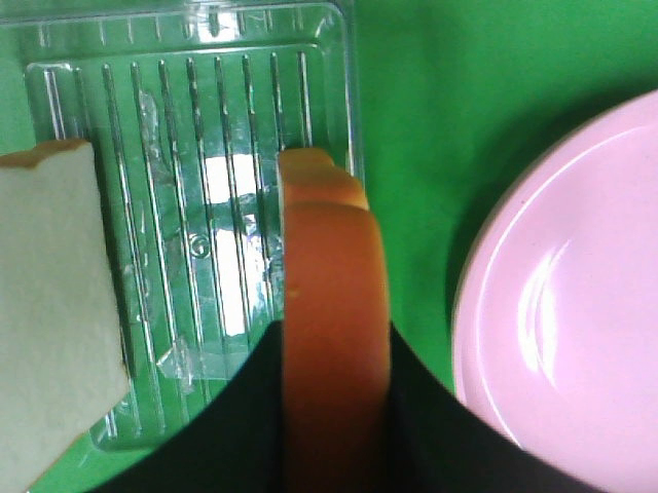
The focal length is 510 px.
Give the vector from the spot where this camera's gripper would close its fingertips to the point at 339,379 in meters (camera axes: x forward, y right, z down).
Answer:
(-0.036, 0.002, -0.006)

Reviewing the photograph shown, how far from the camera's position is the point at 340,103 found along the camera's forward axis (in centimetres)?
20.8

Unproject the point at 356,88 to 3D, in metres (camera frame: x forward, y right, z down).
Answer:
(0.207, 0.012, -0.055)

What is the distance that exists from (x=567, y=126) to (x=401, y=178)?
0.235 ft

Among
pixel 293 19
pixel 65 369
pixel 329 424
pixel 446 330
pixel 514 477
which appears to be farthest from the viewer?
pixel 446 330

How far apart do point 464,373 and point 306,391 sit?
0.140 metres

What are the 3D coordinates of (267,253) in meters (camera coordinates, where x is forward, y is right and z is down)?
(0.219, -0.026, 0.013)

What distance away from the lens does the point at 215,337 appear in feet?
0.739

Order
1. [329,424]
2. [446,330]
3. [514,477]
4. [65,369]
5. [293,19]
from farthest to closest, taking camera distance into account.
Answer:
[446,330]
[293,19]
[65,369]
[329,424]
[514,477]

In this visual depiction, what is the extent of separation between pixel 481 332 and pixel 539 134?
0.087 m

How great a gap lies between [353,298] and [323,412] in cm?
1.9

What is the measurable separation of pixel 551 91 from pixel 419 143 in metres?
0.058

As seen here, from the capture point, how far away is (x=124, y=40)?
0.200m

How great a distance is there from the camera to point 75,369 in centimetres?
18.5

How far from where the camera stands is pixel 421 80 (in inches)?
8.20

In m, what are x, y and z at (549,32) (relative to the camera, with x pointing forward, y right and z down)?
(0.207, 0.090, -0.078)

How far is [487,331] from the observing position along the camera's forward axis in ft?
0.711

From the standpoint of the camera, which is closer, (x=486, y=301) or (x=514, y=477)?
(x=514, y=477)

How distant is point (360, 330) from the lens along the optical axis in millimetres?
87

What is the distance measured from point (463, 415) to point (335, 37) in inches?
6.39

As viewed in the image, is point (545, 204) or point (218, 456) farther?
point (545, 204)

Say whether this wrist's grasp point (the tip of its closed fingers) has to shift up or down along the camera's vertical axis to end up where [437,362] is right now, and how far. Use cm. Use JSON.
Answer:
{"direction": "down", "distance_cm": 3.2}

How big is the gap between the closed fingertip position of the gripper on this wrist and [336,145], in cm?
11.1

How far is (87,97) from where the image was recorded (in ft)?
0.672

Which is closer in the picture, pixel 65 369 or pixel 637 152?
pixel 65 369

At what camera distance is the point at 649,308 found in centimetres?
22.5

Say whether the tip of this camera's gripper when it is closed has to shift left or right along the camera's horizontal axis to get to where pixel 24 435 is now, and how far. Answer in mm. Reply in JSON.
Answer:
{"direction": "left", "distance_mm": 93}
